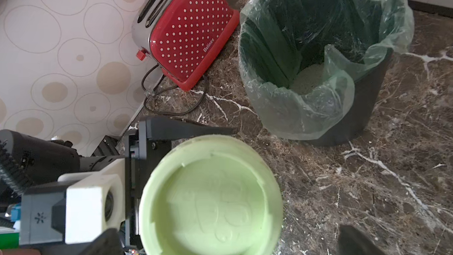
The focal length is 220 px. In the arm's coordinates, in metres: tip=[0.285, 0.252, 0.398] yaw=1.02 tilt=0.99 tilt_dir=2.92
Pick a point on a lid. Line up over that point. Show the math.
Lid: at (210, 217)
Where the gripper would land: (256, 236)
Error right in the image ≈ -0.022 m
Error up in the image ≈ 0.009 m
Image right, in the arm's axes = (cos(yaw), sin(yaw)) = (cos(1.02), sin(1.02)) = (0.523, 0.852)
Image up, in the arm's axes = (-sin(yaw), cos(yaw)) = (-0.852, 0.523)
Move = error right × image right + error up × image up = -0.022 × (0.523, 0.852) + 0.009 × (-0.852, 0.523) = (-0.019, -0.014) m
Goal = tip + move = (0.285, 0.252) + (-0.019, -0.014) = (0.266, 0.238) m
Length of the move = √((-0.019)² + (-0.014)²) = 0.024 m
Lined up to begin with (within 0.02 m)? 0.024 ≥ 0.02, so no
